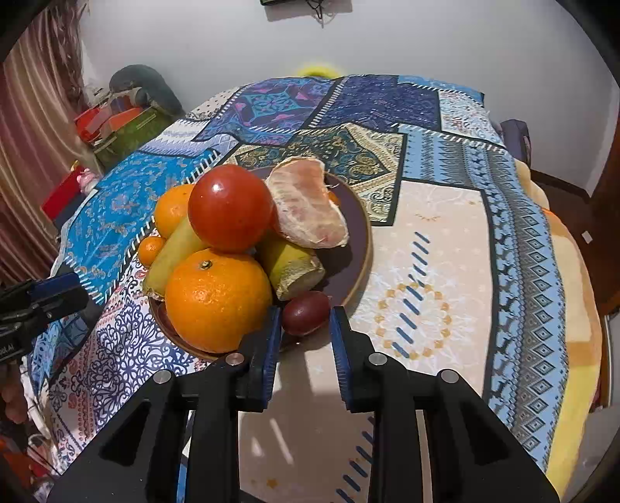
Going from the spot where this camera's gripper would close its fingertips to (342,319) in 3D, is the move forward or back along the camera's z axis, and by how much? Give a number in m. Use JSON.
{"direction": "back", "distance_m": 0.025}

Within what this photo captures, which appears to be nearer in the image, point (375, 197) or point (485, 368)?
point (485, 368)

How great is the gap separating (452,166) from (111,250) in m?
0.45

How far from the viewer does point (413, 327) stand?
0.456 ft

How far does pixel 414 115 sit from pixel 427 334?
13.06 inches

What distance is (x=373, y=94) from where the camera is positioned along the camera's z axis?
349mm

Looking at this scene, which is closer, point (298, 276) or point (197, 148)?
point (298, 276)

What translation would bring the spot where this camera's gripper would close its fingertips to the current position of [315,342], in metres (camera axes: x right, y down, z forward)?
(0.007, 0.017, 0.014)

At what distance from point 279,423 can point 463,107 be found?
48.8cm

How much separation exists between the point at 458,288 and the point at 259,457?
0.561 feet

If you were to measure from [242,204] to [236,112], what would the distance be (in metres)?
0.35

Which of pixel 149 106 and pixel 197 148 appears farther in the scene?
pixel 149 106

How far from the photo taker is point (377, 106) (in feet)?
1.02

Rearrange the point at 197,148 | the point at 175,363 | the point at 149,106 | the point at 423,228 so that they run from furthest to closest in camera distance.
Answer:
the point at 149,106 > the point at 197,148 > the point at 423,228 > the point at 175,363

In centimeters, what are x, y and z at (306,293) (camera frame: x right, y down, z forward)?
(0.2, 2.0, 13.1)

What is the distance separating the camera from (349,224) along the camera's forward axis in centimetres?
17.6

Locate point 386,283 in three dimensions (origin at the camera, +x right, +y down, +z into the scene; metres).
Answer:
(0.058, 0.019, 0.159)

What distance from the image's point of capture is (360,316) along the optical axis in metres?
0.15

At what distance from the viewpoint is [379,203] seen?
0.21 metres

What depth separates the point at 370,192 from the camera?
228mm

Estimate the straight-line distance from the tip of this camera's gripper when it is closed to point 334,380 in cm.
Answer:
4.2

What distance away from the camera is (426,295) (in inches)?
5.82

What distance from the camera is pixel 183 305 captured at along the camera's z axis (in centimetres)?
11.7

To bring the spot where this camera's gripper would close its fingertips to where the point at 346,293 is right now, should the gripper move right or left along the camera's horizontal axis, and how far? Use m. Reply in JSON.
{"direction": "right", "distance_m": 0.025}

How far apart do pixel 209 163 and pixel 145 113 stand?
4.456 feet

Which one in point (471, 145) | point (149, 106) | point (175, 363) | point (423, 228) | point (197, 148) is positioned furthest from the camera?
point (149, 106)

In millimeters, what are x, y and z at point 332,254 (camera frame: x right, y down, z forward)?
(21, -1, 169)
